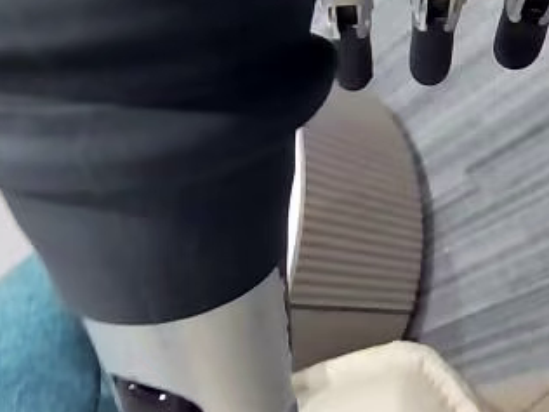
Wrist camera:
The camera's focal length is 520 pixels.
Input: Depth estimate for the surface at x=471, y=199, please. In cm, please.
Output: About 69.4 cm.
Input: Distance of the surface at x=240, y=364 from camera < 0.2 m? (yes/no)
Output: Yes.
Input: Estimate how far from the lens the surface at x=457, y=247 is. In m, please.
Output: About 0.696 m.
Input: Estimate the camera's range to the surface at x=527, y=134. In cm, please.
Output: About 64.6 cm.
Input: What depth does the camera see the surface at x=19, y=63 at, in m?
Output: About 0.053 m.
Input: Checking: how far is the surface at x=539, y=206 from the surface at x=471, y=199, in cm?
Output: About 9.8 cm.
